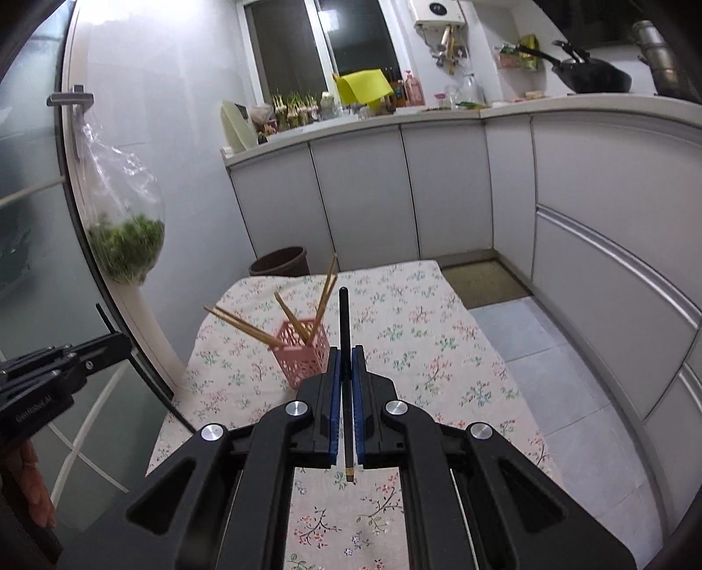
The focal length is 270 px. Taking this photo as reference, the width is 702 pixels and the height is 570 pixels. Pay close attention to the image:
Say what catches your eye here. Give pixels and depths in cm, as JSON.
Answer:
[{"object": "holder", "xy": [300, 355], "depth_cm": 38.9}]

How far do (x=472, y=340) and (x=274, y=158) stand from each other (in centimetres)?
106.8

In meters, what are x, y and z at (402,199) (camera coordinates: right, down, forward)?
(0.248, -0.411, 1.146)

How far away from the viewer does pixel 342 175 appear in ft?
3.617

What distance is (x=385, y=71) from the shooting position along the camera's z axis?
135.0 centimetres

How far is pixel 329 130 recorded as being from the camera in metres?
0.996

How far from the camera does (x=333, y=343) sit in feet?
1.725

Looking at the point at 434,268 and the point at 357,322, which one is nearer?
the point at 357,322

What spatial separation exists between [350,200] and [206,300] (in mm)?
734

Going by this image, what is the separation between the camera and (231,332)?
0.616 m

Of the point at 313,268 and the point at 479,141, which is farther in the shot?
the point at 313,268

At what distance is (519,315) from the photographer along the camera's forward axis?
35.04 inches

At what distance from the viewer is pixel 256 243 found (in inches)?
50.14

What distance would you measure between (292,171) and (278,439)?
120.2 centimetres

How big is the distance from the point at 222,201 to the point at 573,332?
1.436 metres

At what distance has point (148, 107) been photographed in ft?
1.751

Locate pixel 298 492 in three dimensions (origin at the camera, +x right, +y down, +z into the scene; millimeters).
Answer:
(-61, 254, 269)

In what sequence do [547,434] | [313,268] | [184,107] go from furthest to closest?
[313,268] > [184,107] > [547,434]
